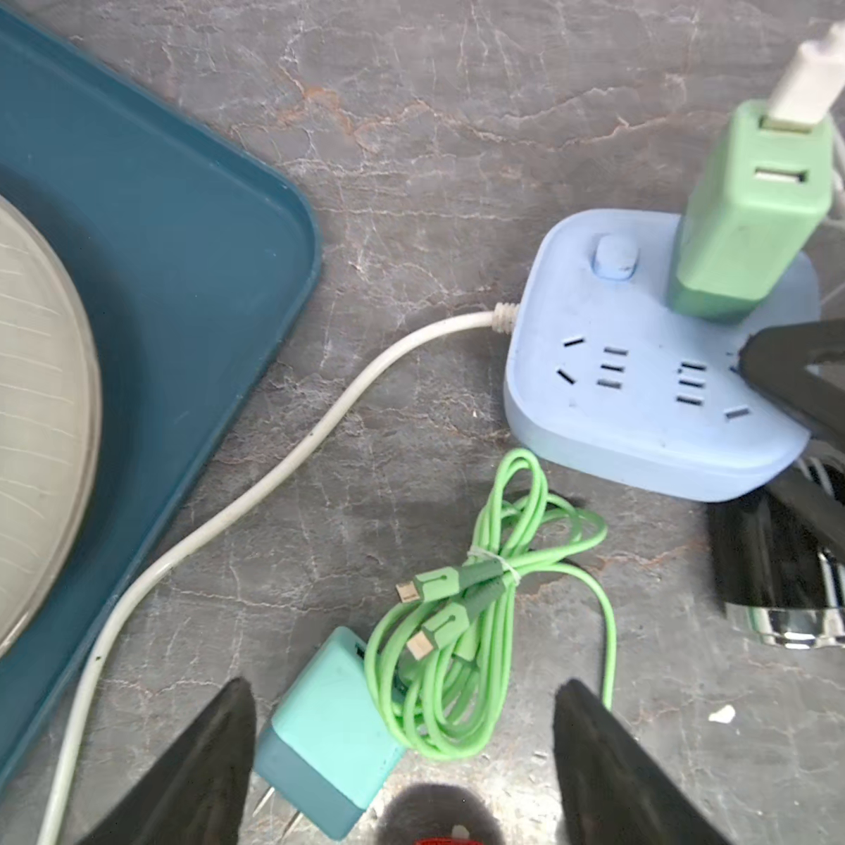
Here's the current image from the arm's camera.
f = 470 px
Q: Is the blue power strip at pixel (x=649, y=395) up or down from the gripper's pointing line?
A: Move up.
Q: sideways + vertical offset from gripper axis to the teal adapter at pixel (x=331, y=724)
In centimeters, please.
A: To line the gripper up with the teal adapter at pixel (x=331, y=724) in its own frame, it should move 2.4 centimeters to the left and 6.1 centimeters down.
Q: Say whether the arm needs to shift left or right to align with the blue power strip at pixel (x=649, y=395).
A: I'm going with right.
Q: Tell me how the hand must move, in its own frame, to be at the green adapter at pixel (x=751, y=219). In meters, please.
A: Shift 0.087 meters to the right, 0.078 meters up and 0.066 meters forward.
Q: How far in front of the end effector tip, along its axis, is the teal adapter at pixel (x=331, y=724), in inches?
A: Around 1.3 inches forward.
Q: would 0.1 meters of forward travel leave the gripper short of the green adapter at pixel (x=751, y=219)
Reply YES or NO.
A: NO
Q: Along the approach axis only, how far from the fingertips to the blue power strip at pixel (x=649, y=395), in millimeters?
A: Looks like 71 millimeters.
